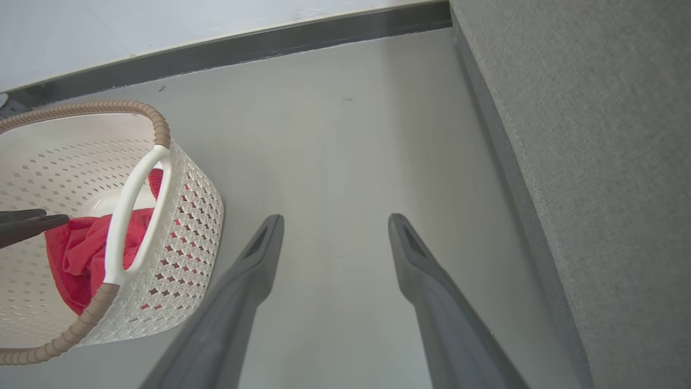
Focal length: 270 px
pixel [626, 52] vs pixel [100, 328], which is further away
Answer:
pixel [100, 328]
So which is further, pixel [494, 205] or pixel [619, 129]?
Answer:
pixel [494, 205]
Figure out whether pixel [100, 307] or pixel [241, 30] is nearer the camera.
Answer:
pixel [100, 307]
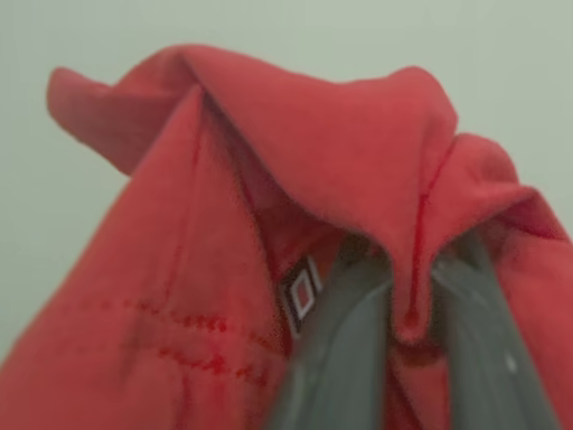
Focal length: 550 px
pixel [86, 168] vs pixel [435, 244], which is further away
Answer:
pixel [86, 168]
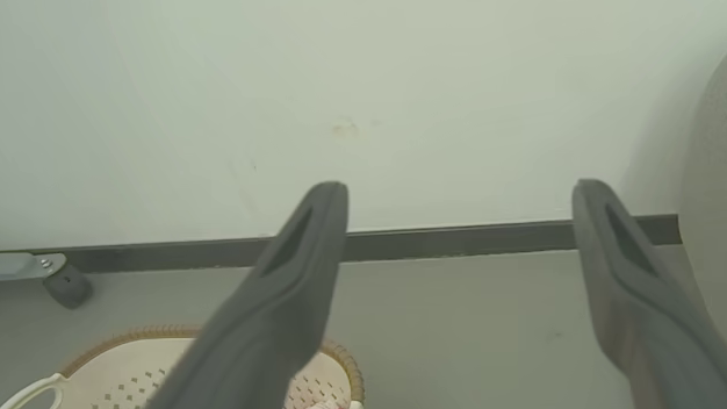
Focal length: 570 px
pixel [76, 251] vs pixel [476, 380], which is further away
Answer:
pixel [76, 251]
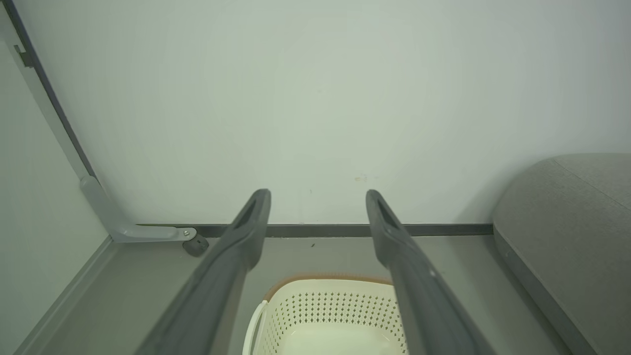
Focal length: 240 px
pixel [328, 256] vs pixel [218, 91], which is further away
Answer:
pixel [328, 256]
